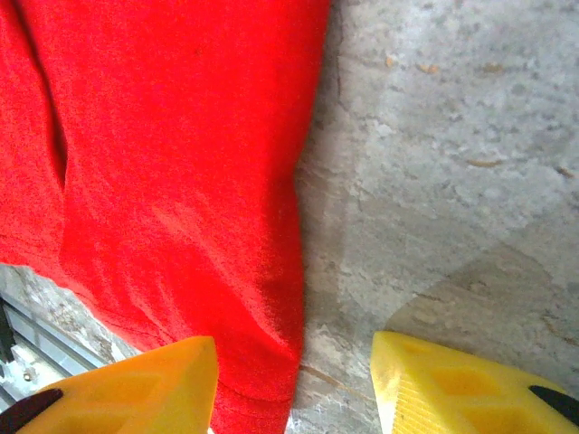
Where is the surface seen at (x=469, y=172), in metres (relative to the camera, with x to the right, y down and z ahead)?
(0.035, -0.009, 0.069)

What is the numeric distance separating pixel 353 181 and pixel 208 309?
0.071 m

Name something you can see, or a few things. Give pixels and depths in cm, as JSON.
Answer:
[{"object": "red t-shirt", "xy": [172, 181], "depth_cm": 11.3}]

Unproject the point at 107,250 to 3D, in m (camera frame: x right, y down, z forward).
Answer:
(-0.078, 0.014, 0.149)

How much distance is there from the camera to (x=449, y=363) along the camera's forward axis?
7.2 cm

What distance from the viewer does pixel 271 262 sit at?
0.098 meters

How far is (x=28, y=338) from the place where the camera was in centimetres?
27.9

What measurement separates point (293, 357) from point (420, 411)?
54 millimetres

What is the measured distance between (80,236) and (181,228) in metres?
0.068

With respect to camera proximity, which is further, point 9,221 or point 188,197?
point 9,221

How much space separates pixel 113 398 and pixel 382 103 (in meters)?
0.081

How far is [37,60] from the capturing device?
13.8 cm

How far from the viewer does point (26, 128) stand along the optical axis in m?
0.156

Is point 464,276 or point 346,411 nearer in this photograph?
point 464,276

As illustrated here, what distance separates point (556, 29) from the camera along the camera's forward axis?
56mm

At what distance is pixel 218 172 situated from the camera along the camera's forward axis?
10.0 cm

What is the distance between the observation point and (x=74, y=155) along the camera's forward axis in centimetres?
13.9

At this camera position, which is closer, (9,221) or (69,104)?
(69,104)
